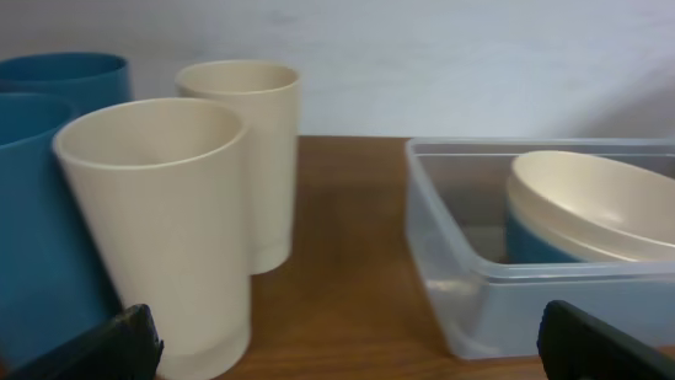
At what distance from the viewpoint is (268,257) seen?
0.353 metres

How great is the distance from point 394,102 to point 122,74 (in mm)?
405

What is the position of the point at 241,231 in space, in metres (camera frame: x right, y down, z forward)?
(-0.054, 0.024, 0.230)

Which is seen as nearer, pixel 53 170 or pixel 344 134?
pixel 53 170

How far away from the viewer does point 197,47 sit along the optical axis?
1.829 ft

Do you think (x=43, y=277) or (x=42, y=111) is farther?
(x=42, y=111)

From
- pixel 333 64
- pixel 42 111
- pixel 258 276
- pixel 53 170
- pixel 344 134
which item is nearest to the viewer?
pixel 53 170

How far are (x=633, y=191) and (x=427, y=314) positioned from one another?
241 mm

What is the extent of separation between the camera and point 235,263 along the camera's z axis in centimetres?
23.2

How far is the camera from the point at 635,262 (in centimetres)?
23.8

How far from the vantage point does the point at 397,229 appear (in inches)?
16.58

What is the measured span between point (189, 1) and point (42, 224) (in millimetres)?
415

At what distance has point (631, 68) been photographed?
602 millimetres

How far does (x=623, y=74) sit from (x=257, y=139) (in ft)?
2.041

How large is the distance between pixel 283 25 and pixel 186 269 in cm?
43.2

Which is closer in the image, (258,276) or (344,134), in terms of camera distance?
(258,276)

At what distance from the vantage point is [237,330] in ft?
0.867

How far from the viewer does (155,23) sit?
53.9cm

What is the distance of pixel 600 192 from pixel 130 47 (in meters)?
0.605

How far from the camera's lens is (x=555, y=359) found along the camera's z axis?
8.8cm

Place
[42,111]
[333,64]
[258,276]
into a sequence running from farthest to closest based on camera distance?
[333,64]
[258,276]
[42,111]

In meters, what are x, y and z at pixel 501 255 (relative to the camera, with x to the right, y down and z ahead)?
(0.161, 0.064, 0.387)

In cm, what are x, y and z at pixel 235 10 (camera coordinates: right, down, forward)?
(-13.7, -24.2, 53.6)
